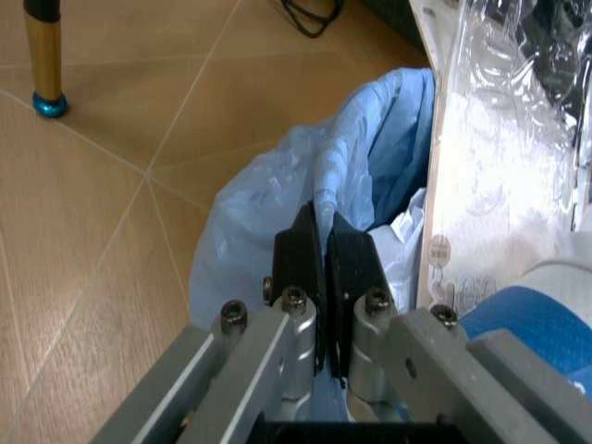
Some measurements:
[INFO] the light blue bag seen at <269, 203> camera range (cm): 15.3
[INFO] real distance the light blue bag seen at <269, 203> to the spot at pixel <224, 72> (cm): 38.7
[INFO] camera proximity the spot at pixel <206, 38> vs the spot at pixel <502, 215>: spot at pixel <502, 215>
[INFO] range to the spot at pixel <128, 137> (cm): 38.4
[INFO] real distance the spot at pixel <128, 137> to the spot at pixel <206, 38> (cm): 19.6
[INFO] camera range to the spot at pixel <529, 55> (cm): 16.7
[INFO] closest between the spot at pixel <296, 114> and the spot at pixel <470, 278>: spot at pixel <470, 278>
